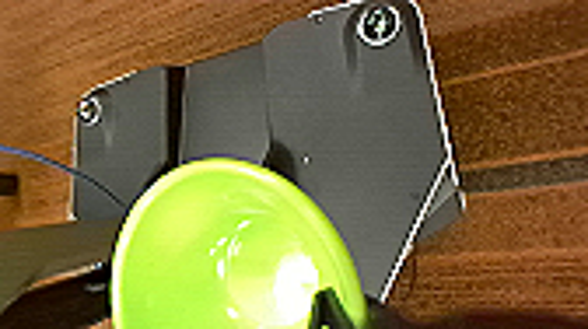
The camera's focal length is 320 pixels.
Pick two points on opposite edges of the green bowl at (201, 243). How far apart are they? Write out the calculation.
True size ≈ 9.6 cm
Opposite edges: (117, 243), (341, 243)
Size in the image = 341 − 117 = 224 px
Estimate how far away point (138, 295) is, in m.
0.138
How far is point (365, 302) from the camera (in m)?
0.122
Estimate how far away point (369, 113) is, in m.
0.418
